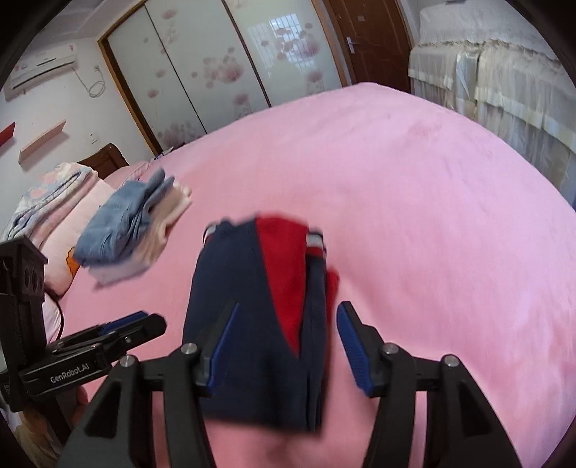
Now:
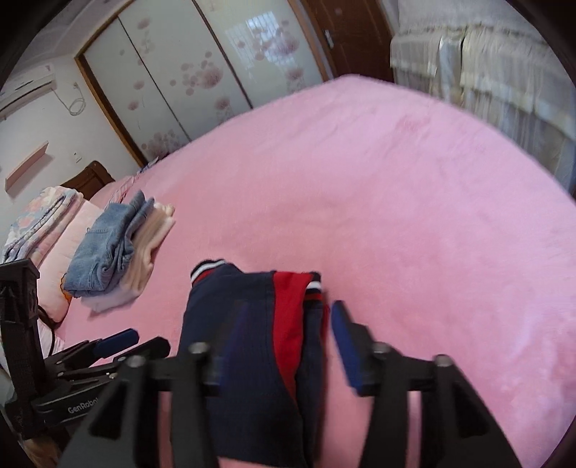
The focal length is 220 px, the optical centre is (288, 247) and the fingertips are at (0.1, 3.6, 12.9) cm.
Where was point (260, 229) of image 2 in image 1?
[279, 208]
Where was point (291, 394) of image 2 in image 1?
[293, 350]
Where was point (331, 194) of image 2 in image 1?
[346, 182]
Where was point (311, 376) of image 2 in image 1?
[315, 329]
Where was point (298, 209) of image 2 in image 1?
[315, 192]
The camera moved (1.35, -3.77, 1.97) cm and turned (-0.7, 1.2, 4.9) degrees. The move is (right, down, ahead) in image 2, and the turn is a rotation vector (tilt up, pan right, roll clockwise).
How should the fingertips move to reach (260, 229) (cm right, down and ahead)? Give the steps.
Match in image 1: (279, 208)
Lens distortion: small
With the camera's turn undone = (279, 208) rotated by (0.7, -1.2, -4.9) degrees = (271, 206)
Parallax in y = 206 - 229 = -23 px
Pixels from centre = 206 - 247 = -41 px
Depth = (focal length * move down - pixels from centre * move ahead) / parallax = (220 * (-3.77) - (-41) * 1.97) / (-23) = (-829.4 - (-80.77)) / (-23) = -748.63 / (-23) = 32.5 cm
Right of the camera = (x - centre x) * depth / focal length = (260 - 288) * 32.5 / 220 = -4.1 cm
Down from the camera = (y - centre y) * depth / focal length = (229 - 247) * 32.5 / 220 = -2.7 cm
Offset = (right, down, depth) - fingertips = (-4.1, -2.7, 32.5) - (0.1, 3.6, 12.9) = (-4.2, -6.3, 19.6) cm
If I closed now, would that point be between the fingertips? no
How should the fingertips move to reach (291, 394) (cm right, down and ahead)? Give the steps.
Match in image 1: (293, 350)
Lens distortion: too large to triangulate
Depth by eye ~ 13.6 cm
Right of the camera ~ 0.2 cm
Down from the camera ~ 10.8 cm
Offset = (right, down, depth) - fingertips = (0.2, 10.8, 13.6) - (0.1, 3.6, 12.9) = (0.1, 7.2, 0.7) cm
If I closed now, would that point be between the fingertips? no
